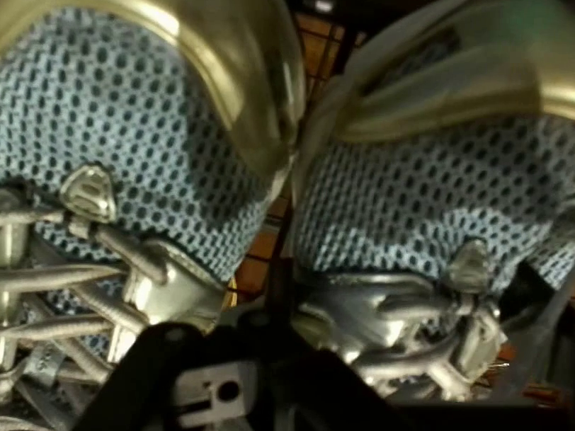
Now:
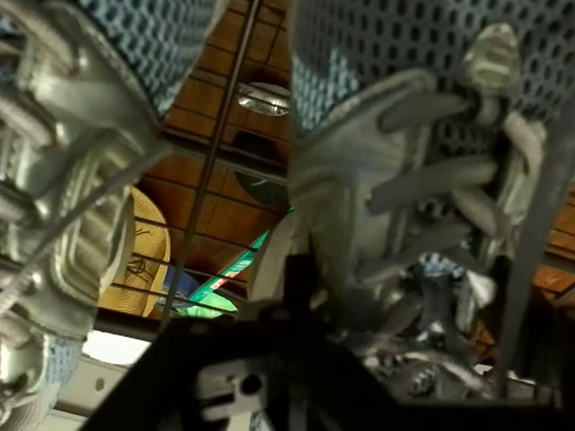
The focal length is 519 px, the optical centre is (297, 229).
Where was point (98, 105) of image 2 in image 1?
[181, 298]
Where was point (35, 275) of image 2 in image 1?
hidden
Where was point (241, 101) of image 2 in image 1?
hidden
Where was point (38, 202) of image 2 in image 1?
hidden
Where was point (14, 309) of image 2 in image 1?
out of view
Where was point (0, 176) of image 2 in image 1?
[109, 358]
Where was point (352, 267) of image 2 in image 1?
hidden
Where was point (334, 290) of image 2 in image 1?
hidden
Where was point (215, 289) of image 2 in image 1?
hidden
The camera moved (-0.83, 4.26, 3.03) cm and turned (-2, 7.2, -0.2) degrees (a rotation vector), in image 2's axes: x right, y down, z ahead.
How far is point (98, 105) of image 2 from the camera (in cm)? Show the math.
Same point in image 1: (181, 298)
Lens distortion: small
Corrected for the turn = (181, 298) rotated by (2, -7.2, 0.2) degrees = (111, 281)
Parallax in y = 281 − 105 = 176 px
Pixels from centre = 281 − 229 = 52 px
Depth = (focal length × move down − pixels from centre × move ahead) / parallax = (519 × 4.26 − 52 × 3.03) / 176 = (2210.94 − 157.56) / 176 = 2053.38 / 176 = 11.7 cm
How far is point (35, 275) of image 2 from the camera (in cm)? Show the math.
Same point in image 1: hidden, so can't triangulate
Depth ≈ 12.2 cm
